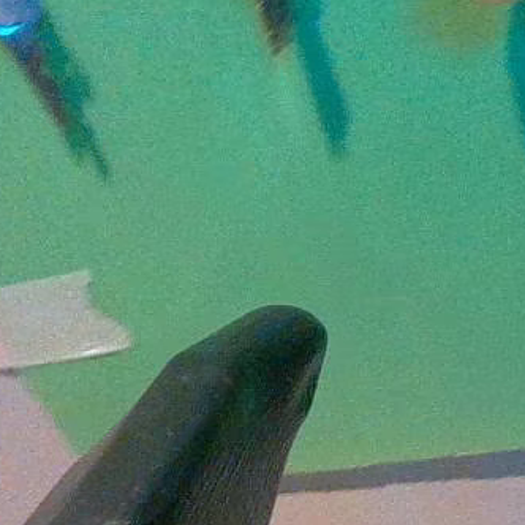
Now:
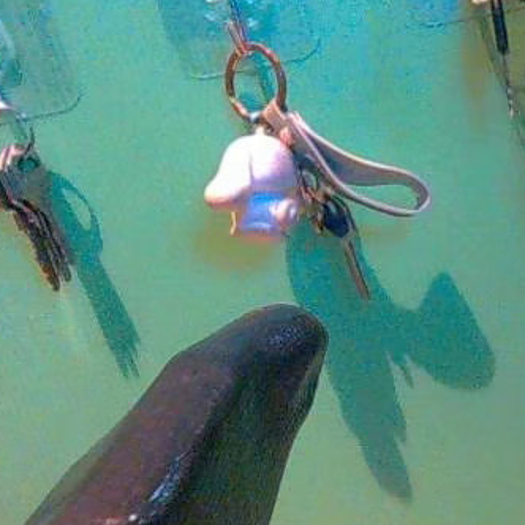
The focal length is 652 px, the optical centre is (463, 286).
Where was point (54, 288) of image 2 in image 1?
[274, 51]
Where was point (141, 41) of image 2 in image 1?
out of view
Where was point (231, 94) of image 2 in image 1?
out of view
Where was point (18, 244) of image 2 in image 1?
out of view
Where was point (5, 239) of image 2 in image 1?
out of view
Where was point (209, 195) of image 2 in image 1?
out of view
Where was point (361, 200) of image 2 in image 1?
out of view
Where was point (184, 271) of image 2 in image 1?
[401, 41]
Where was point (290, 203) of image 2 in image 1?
out of view
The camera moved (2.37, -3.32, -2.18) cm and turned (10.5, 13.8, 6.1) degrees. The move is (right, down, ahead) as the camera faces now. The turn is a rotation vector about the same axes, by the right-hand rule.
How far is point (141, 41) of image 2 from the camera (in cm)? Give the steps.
In image 1: out of view, so can't triangulate
Depth by eye ≈ 22.8 cm
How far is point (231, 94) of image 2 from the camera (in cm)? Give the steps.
In image 1: out of view, so can't triangulate
Depth by eye ≈ 23.7 cm
